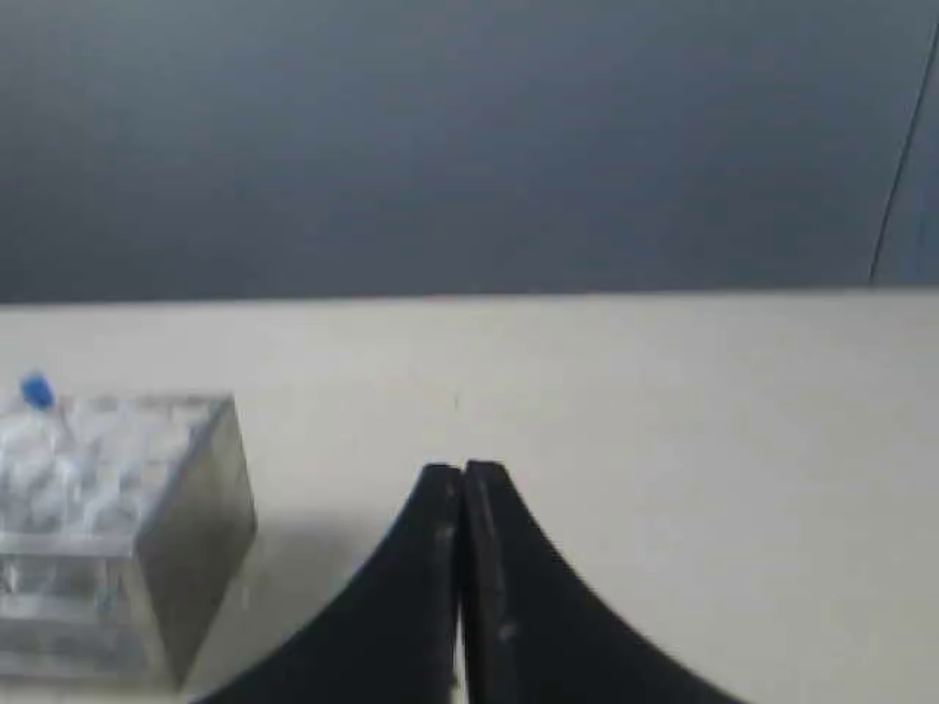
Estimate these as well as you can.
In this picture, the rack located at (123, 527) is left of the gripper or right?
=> left
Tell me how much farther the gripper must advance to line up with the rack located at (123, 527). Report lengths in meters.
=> approx. 0.154 m
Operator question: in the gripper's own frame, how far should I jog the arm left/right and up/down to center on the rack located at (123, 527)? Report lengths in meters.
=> 0.140 m left and 0.114 m down
